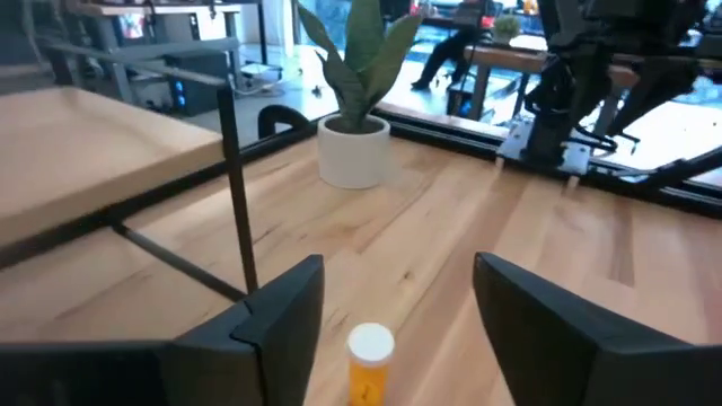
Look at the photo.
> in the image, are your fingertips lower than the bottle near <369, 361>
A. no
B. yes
A. no
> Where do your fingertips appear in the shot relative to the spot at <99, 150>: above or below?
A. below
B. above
A. below
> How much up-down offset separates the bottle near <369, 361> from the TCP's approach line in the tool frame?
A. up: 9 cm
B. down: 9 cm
B. down: 9 cm
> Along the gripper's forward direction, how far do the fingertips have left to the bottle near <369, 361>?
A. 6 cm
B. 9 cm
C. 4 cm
A. 6 cm
